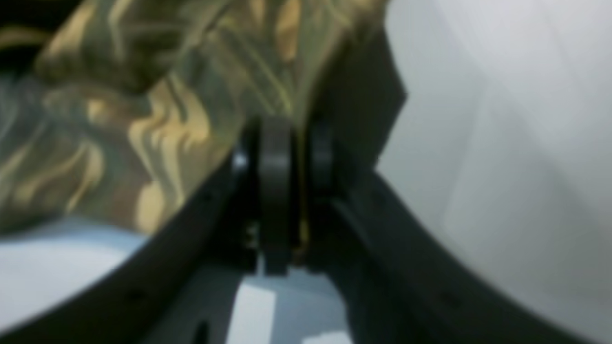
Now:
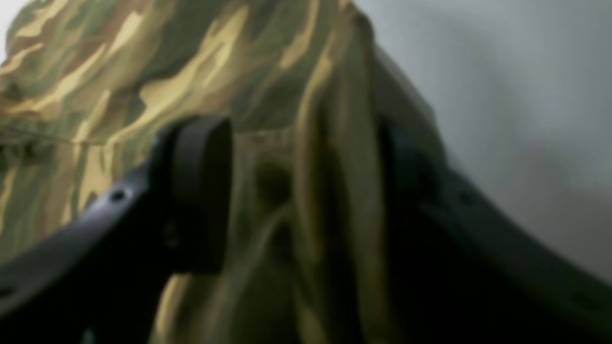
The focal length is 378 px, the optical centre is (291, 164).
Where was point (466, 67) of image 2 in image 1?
out of view
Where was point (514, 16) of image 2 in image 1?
out of view
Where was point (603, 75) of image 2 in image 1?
out of view
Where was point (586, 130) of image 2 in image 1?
out of view
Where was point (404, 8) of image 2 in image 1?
out of view
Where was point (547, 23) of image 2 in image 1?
out of view
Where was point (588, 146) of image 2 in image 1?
out of view
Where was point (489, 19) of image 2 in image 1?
out of view
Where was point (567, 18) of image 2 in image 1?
out of view
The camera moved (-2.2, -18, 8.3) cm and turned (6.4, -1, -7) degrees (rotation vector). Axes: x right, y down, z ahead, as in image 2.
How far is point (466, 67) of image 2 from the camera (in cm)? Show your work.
Same point in image 1: out of view, so can't triangulate
Depth ≈ 11.4 cm
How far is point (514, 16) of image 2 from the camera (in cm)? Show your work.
Same point in image 1: out of view, so can't triangulate
Depth ≈ 11.2 cm
